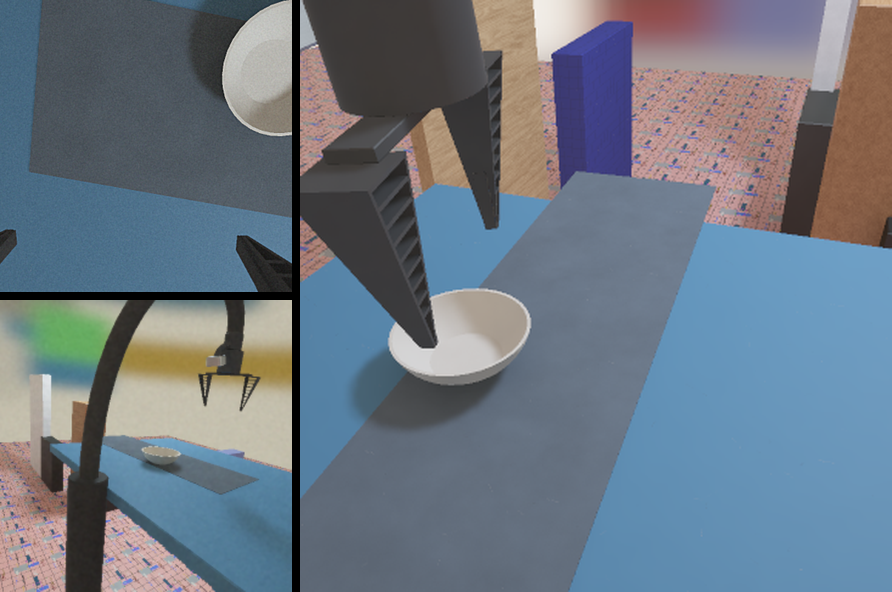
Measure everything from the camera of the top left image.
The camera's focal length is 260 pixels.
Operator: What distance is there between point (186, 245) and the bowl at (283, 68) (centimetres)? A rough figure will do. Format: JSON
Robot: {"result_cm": 25}
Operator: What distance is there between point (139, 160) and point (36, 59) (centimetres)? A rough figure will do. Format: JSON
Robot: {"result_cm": 16}
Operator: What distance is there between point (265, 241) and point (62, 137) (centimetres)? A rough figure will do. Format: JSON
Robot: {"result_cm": 30}
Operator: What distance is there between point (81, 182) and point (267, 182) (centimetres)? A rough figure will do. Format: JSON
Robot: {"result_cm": 23}
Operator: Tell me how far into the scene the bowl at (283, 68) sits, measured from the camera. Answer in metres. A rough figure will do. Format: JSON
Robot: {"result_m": 0.29}
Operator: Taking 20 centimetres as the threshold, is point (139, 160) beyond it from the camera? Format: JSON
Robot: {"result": true}
